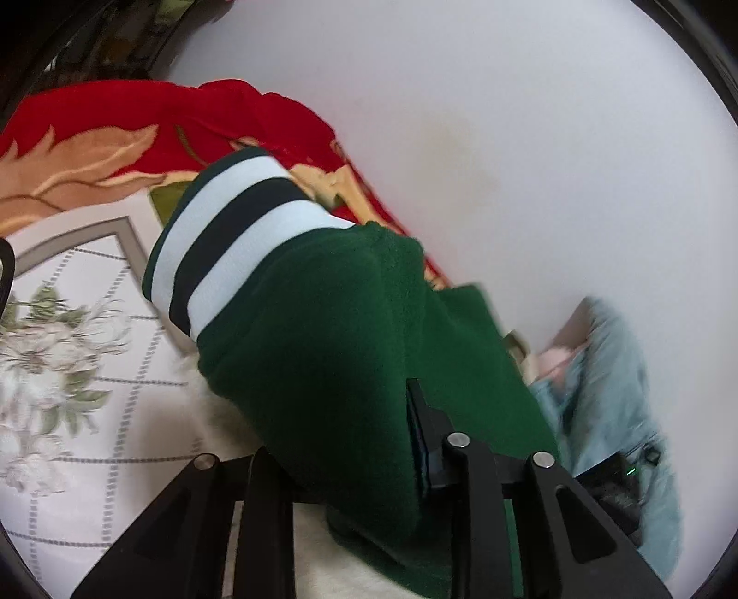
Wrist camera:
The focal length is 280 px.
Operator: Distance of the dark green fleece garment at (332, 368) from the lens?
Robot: 2.6 inches
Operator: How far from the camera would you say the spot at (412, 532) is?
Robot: 2.5 inches
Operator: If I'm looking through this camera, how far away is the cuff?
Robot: 3.1 inches
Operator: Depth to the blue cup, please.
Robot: No blue cup visible
